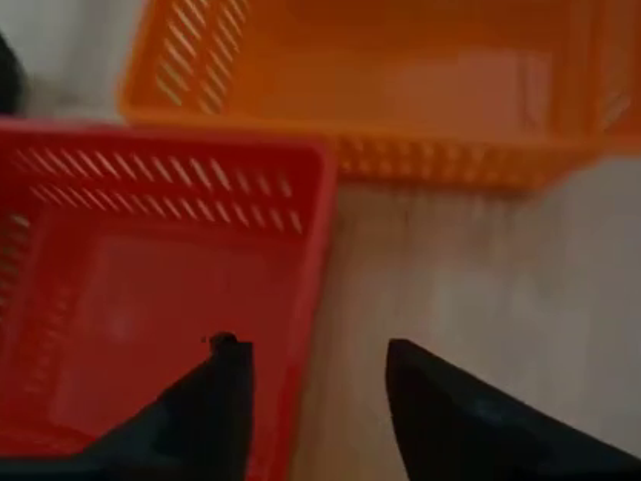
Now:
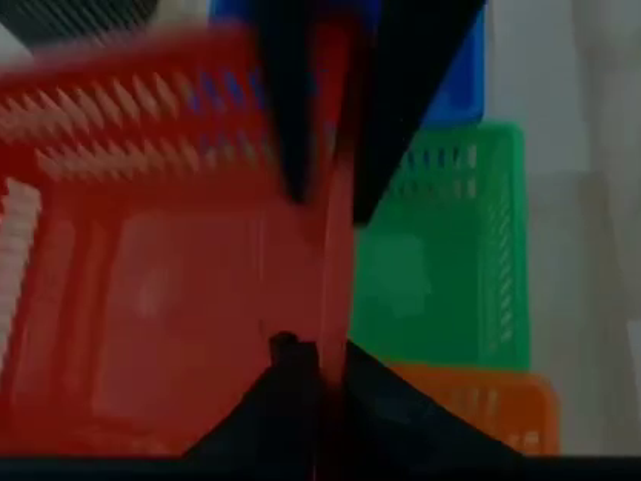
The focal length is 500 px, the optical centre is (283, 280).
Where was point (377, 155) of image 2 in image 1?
moved
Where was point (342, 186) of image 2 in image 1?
moved
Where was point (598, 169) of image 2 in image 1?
out of view
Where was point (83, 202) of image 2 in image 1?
out of view
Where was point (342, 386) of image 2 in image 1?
on the gripper
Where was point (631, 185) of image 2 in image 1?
out of view
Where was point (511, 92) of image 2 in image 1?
out of view
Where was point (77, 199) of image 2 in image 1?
out of view
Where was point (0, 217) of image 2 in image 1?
out of view
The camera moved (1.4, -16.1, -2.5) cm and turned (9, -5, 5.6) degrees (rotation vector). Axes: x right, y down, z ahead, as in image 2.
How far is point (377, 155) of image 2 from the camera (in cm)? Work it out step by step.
Match in image 1: it moved, so can't triangulate
Depth ≈ 10.3 cm
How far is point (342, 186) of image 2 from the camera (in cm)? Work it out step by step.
Match in image 1: it moved, so can't triangulate
Depth ≈ 10.0 cm
